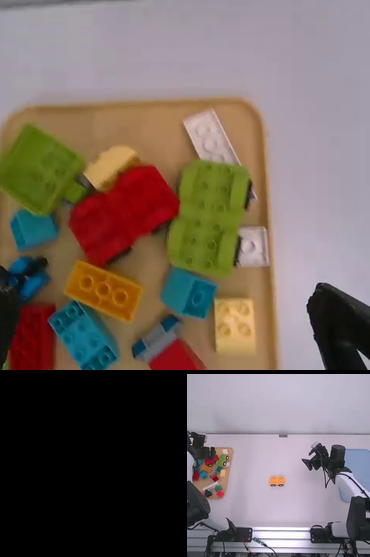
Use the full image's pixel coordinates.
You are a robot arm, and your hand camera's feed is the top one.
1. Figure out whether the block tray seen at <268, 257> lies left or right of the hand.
right
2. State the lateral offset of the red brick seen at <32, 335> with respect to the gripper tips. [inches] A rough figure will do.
4 in left
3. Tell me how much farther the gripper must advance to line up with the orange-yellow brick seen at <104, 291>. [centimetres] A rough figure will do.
13 cm
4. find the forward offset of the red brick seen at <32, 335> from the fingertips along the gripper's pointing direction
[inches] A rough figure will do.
4 in
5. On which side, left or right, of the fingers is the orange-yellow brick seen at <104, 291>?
left
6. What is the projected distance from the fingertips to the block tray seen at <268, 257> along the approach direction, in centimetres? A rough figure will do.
14 cm
